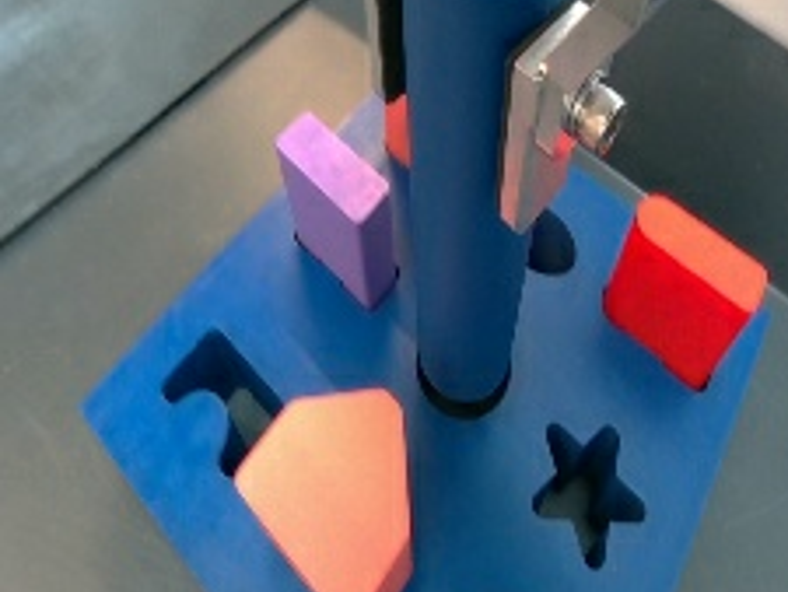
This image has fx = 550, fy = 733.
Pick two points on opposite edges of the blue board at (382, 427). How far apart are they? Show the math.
True size ≈ 27.5 cm
Edges: (92, 427), (730, 427)
Size in the image = 730 - 92 = 638 px
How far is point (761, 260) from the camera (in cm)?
33.0
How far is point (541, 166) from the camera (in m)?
0.127
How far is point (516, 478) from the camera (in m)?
0.226
